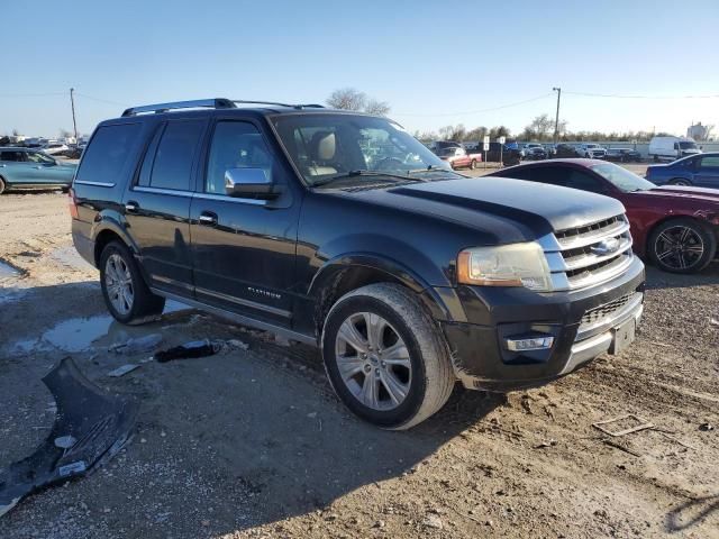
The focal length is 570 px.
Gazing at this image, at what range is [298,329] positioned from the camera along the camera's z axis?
3865 mm

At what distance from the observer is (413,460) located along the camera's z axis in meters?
3.14

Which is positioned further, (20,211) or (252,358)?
(20,211)

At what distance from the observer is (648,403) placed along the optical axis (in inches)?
147

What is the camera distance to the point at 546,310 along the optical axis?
9.57 ft

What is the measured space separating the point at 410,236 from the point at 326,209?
2.17 feet

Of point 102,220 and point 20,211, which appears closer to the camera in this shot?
point 102,220

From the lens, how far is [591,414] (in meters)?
3.59

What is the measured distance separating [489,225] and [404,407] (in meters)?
1.12

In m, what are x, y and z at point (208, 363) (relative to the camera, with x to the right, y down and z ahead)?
(-1.20, 0.75, 4.55)

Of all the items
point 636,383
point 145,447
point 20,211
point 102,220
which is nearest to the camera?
point 145,447

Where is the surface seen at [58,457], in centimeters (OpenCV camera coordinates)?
(-172, 108, 328)

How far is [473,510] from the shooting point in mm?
2719

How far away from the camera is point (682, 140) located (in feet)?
160

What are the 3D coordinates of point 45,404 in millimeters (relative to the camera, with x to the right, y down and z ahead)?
(-2147, 926, 3908)

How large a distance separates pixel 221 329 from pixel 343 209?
2.39 m

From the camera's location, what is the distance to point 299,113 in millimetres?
4266

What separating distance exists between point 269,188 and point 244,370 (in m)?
1.48

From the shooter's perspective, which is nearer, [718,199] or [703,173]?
[718,199]

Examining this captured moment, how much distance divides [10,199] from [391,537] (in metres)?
19.4

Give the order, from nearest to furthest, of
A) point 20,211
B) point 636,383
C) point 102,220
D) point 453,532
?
point 453,532 < point 636,383 < point 102,220 < point 20,211

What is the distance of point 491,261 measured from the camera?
296cm

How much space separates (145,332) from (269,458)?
2705mm
